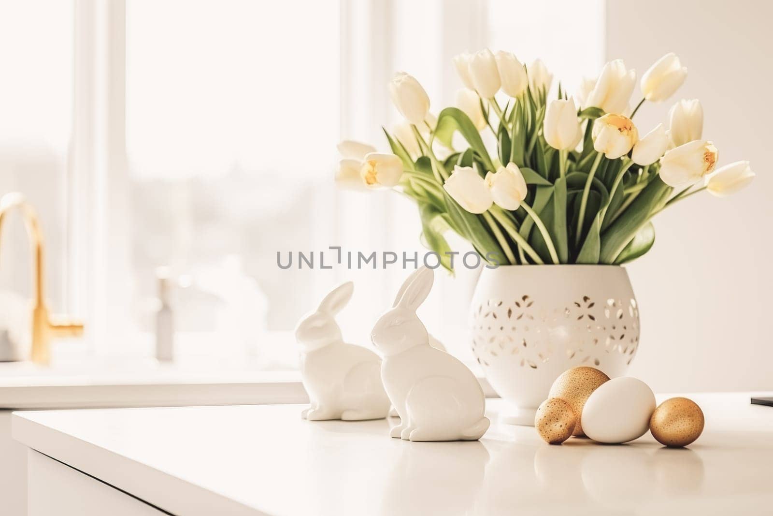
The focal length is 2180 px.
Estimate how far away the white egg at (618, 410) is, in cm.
168.0
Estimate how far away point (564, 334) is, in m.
1.81
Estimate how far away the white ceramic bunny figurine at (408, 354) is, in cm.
171.2
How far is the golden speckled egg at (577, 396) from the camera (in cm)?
171.3
